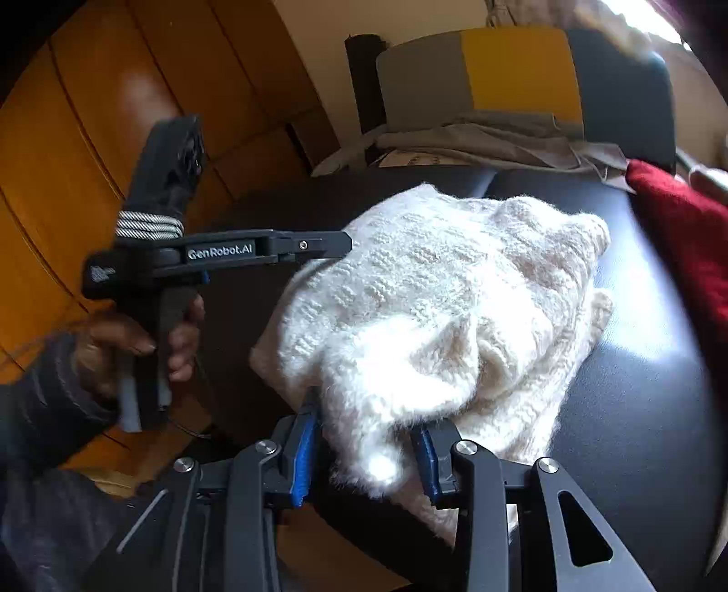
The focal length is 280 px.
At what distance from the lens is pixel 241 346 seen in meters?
0.334

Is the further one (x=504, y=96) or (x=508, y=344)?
(x=504, y=96)

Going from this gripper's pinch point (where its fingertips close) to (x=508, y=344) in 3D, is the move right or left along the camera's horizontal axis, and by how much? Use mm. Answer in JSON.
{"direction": "right", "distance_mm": 59}

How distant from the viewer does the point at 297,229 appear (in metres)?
0.508

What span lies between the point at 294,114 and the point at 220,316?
1.259 metres

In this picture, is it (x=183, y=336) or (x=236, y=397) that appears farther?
(x=236, y=397)

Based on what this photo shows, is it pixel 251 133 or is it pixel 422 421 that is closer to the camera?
pixel 422 421

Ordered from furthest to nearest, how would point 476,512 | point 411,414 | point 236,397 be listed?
1. point 236,397
2. point 411,414
3. point 476,512

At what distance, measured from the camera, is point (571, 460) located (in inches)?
5.37

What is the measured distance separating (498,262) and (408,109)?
3.496ft

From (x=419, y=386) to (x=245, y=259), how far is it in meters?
0.103

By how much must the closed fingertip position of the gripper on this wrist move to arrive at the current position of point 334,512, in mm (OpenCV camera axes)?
(-23, 112, 46)

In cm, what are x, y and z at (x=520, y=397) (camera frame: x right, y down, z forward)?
(8.0, 4.1, 12.3)

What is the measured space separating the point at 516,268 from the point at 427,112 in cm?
102.2

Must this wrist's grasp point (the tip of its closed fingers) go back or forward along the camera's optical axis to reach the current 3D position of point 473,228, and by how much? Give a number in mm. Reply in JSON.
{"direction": "forward", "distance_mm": 43}

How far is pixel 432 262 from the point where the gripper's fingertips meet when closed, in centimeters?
8.0

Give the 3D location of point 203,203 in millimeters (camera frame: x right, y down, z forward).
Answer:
(-668, -479, 953)

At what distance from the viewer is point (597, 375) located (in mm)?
163

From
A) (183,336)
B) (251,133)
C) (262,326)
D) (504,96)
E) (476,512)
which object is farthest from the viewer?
(251,133)

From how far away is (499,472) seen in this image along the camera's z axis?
0.062 m

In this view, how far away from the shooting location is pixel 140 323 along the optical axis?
11.9 centimetres

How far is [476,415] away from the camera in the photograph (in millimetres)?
116

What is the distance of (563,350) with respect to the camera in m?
0.139

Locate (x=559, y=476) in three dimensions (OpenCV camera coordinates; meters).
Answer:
(0.057, 0.046, 0.056)

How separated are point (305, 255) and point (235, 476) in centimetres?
12.3

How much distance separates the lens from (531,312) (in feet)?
0.403

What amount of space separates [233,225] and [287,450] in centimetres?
79.0
